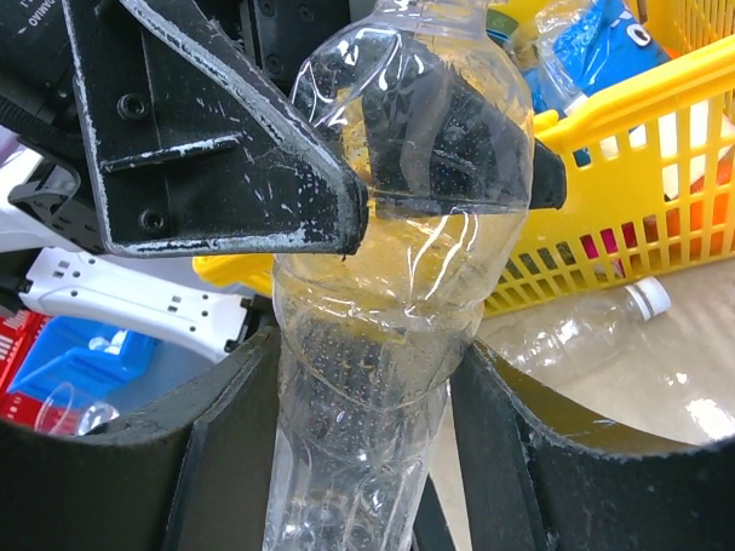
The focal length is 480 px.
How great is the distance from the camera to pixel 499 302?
45.5 centimetres

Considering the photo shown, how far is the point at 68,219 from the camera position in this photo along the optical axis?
0.26m

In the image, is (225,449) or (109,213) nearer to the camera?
(225,449)

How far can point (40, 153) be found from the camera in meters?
0.23

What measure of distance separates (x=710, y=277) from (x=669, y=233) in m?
0.08

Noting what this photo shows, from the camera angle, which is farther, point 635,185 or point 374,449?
point 635,185

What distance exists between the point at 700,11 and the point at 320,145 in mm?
457

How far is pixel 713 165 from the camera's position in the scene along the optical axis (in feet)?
0.95

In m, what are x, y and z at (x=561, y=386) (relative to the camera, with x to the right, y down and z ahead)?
(0.172, 0.099, 0.418)

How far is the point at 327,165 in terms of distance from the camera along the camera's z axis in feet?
0.28

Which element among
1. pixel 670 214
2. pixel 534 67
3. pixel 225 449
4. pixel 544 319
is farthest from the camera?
pixel 544 319

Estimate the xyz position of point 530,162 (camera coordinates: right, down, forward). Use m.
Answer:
(0.040, -0.028, 0.118)

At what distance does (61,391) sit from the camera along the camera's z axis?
770 mm

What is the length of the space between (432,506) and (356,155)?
0.41 m

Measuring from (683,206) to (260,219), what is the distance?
331mm

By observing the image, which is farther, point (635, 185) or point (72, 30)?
point (635, 185)

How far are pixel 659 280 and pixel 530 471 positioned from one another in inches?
16.20

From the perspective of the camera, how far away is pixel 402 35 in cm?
10.0

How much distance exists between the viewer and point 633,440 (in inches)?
2.55

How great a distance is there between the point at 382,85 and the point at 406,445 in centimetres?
9.4

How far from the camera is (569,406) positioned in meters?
0.09

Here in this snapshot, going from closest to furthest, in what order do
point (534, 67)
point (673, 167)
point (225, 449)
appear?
1. point (225, 449)
2. point (673, 167)
3. point (534, 67)

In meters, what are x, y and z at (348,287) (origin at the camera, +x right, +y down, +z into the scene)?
(-0.005, 0.003, 0.112)
